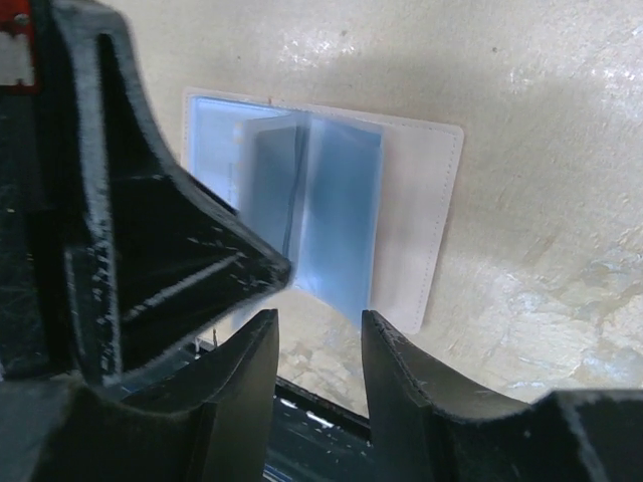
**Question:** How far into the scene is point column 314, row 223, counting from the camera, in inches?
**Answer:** 9.1 in, roughly.

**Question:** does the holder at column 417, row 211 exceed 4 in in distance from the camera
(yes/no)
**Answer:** yes

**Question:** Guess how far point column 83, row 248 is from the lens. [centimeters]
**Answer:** 10.7 cm, roughly.

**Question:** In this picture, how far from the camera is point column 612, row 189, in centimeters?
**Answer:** 17.3 cm, roughly.

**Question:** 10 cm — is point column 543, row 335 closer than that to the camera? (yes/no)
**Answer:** no

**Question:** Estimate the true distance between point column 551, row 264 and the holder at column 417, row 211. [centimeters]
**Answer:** Around 6.3 cm, point to point.

